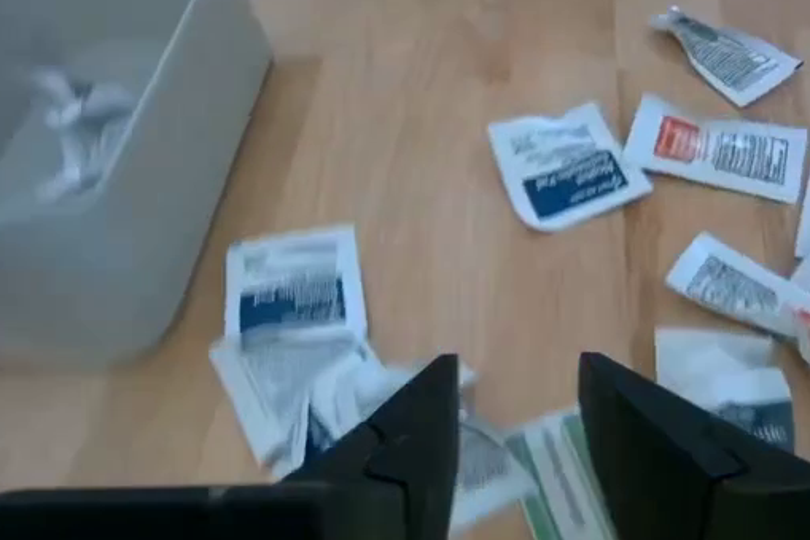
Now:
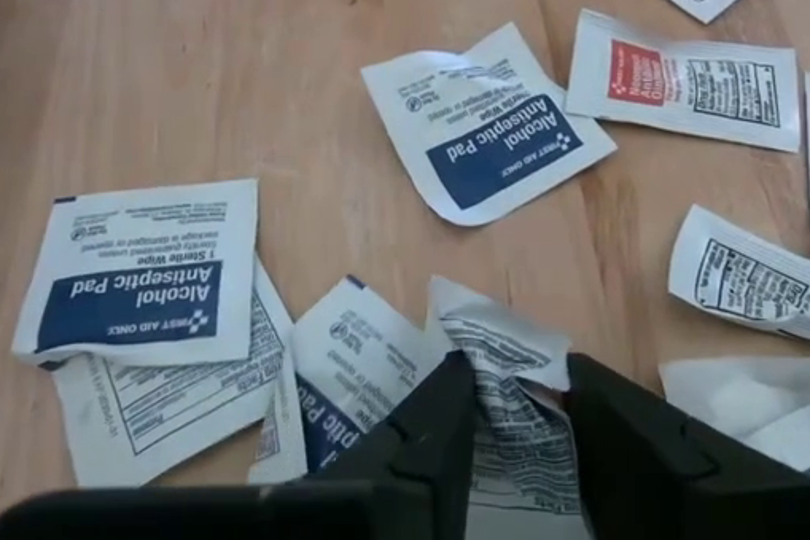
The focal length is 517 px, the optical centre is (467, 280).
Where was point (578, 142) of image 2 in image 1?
[626, 183]
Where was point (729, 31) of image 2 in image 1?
[760, 113]
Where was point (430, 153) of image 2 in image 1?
[524, 182]
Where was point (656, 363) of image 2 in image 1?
[654, 333]
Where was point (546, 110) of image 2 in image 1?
[607, 160]
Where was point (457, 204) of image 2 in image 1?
[537, 217]
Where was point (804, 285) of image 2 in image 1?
[773, 294]
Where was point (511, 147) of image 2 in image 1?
[579, 183]
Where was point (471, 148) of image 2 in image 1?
[552, 182]
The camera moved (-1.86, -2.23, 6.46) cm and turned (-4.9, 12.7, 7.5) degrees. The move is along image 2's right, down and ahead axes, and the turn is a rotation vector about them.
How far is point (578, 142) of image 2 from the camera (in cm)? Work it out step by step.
Same point in image 1: (626, 183)
Lens distortion: small
With the camera's turn undone = (626, 183) rotated by (4.9, -12.7, -7.5) degrees = (493, 129)
Disparity in x = 493 - 578 = -85 px
Pixels from centre = 493 - 467 = 26 px
Depth = (focal length * move right - pixels from centre * move ahead) / disparity = (517 * (-1.86) - 26 * 6.46) / (-85) = (-961.62 - 167.96) / (-85) = -1129.58 / (-85) = 13.3 cm
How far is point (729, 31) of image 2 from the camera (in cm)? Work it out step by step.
Same point in image 1: (760, 113)
Lens distortion: small
With the camera's turn undone = (760, 113) rotated by (4.9, -12.7, -7.5) degrees = (606, 52)
Disparity in x = 606 - 729 = -123 px
Pixels from centre = 606 - 467 = 139 px
Depth = (focal length * move right - pixels from centre * move ahead) / disparity = (517 * (-1.86) - 139 * 6.46) / (-123) = (-961.62 - 897.94) / (-123) = -1859.56 / (-123) = 15.1 cm
